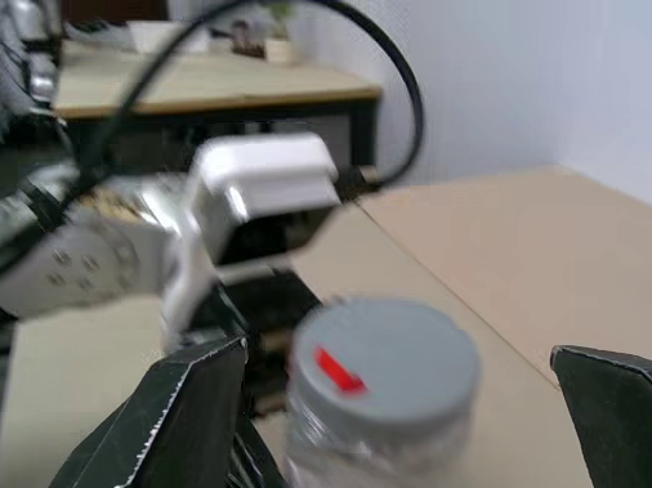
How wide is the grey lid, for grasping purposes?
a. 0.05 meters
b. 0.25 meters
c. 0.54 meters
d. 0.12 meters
a. 0.05 meters
